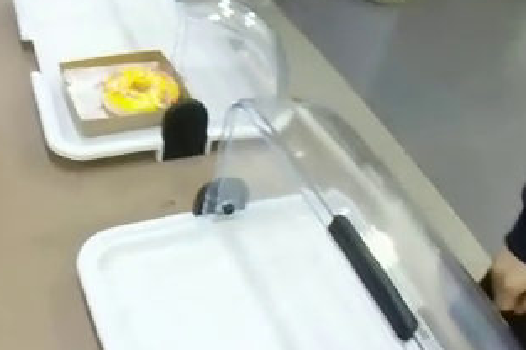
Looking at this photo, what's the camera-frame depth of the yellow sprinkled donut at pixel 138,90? 734 millimetres
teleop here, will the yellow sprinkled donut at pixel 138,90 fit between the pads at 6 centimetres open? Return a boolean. false
